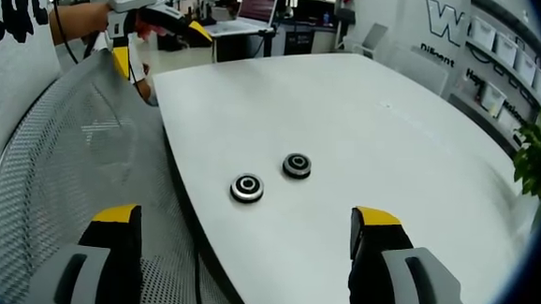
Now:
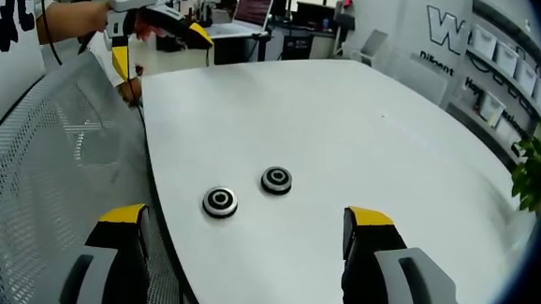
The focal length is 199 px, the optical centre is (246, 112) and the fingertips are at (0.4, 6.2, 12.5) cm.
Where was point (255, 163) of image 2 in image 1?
[274, 151]
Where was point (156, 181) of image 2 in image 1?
[180, 172]
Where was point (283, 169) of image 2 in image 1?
[302, 155]
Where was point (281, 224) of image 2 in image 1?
[304, 206]
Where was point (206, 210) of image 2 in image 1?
[234, 196]
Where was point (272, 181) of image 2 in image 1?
[294, 166]
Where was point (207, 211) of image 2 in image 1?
[235, 197]
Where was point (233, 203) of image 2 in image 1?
[259, 189]
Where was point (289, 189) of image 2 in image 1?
[309, 173]
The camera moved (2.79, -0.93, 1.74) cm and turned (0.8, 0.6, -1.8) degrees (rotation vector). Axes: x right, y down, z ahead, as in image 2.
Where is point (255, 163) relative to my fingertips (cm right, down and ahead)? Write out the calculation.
Same point in image 1: (274, 151)
Lens distortion: small
Without the rotation = (274, 151) rotated by (-0.8, -0.6, 1.8) degrees = (271, 155)
Parallax in x = 271 - 255 = 16 px
Pixels from centre = 271 - 246 = 25 px
Depth = (focal length · move right - pixels from centre · move ahead) / parallax = (199 · 2.79 - 25 · 1.74) / 16 = (555.21 - 43.5) / 16 = 511.71 / 16 = 32.0 cm
Right of the camera ≈ 1.5 cm
Down from the camera ≈ 8.4 cm
Offset = (right, down, depth) - fingertips = (1.5, 8.4, 32.0) - (0.4, 6.2, 12.5) = (1.1, 2.2, 19.5) cm
If I closed now, would that point be between the fingertips? no
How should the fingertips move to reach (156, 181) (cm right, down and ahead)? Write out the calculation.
Same point in image 1: (180, 172)
Lens distortion: too large to triangulate
Depth ≈ 25.5 cm
Right of the camera ≈ -12.9 cm
Down from the camera ≈ 10.1 cm
Offset = (right, down, depth) - fingertips = (-12.9, 10.1, 25.5) - (0.4, 6.2, 12.5) = (-13.3, 3.9, 13.0) cm
If I closed now, would that point be between the fingertips? no
